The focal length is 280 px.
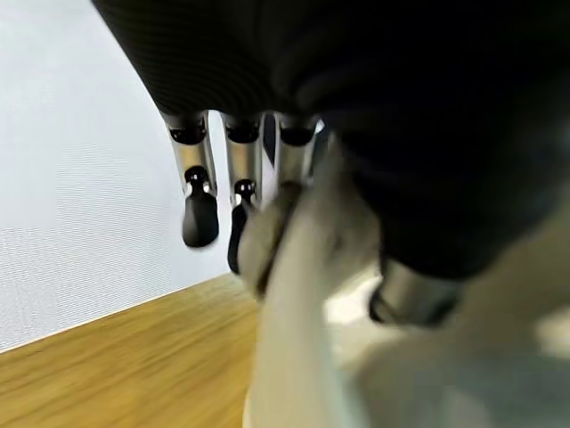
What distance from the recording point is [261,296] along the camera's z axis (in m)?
0.085

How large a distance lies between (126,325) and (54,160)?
2.79 inches

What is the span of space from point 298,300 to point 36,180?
10.9 centimetres

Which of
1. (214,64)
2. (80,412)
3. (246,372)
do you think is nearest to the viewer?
(214,64)

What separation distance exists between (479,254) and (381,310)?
0.114 feet

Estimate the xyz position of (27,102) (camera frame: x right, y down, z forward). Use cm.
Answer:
(-10.4, -5.1, 10.7)

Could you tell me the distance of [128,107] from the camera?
13.1 centimetres

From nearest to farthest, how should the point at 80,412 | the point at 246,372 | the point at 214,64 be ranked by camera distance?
the point at 214,64 → the point at 80,412 → the point at 246,372

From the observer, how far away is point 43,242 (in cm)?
10.0

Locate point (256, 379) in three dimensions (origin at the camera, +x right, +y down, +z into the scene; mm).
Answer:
(-9, 39, 73)

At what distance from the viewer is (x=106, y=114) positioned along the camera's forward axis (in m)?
0.124

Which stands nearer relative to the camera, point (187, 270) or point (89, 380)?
point (89, 380)

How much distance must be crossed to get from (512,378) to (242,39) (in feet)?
0.576

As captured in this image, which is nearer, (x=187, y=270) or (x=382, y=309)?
(x=382, y=309)

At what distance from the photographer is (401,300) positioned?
83mm

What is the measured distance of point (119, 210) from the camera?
11.7cm

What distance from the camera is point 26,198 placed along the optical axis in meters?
0.100

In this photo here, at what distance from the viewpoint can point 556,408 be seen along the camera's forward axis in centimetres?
11.4

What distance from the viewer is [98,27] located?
0.131 meters

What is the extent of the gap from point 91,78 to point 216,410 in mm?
151

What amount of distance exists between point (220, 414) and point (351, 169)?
9.9 cm

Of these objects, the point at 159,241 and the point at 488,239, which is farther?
the point at 159,241

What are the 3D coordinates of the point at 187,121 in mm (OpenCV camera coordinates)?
(-38, -41, 102)
